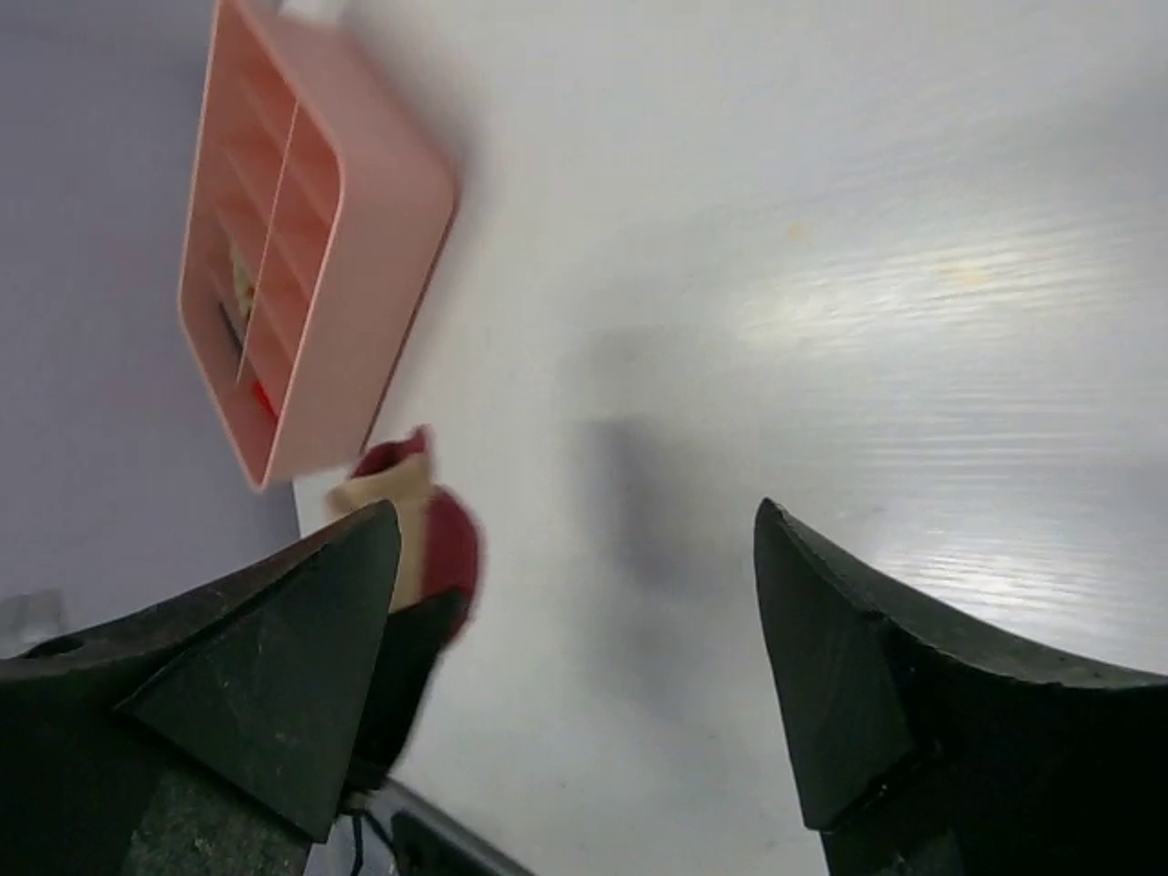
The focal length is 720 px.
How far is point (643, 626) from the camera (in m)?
0.395
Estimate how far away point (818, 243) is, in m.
0.289
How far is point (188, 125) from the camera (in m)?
0.698
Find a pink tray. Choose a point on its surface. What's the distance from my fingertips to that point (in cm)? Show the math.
Where the fingertips would meet: pixel (573, 523), depth ~ 14.9 cm
Pink tray: pixel (322, 181), depth ~ 50.5 cm
Ahead = object depth - fingertip depth = 50.5 - 14.9 = 35.6 cm
Right of the fingertips ~ -19.1 cm
Down from the fingertips ~ -19.8 cm
Total distance = sqrt(ahead**2 + right**2 + down**2) = sqrt(35.6**2 + (-19.1)**2 + (-19.8)**2) = 45.0 cm
